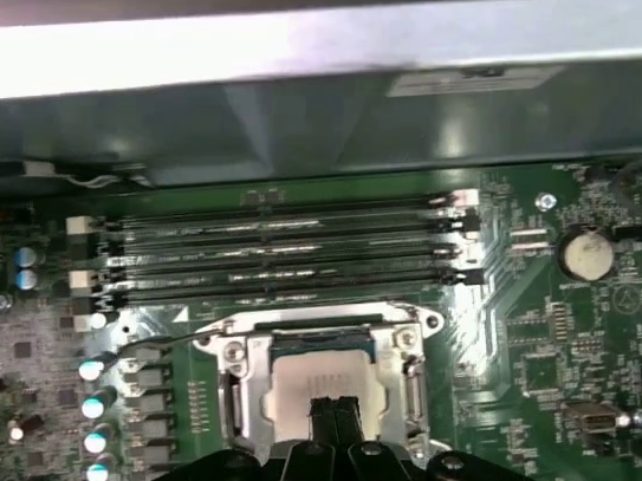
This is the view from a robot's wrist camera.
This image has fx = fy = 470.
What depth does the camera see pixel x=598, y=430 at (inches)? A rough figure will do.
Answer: 8 in
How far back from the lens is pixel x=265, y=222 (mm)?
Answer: 193 mm
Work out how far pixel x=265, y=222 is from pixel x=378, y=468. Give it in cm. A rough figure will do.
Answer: 11 cm
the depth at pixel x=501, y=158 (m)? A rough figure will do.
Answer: 0.19 m
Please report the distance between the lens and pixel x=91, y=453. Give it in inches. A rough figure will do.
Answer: 7 in
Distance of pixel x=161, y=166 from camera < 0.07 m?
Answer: no
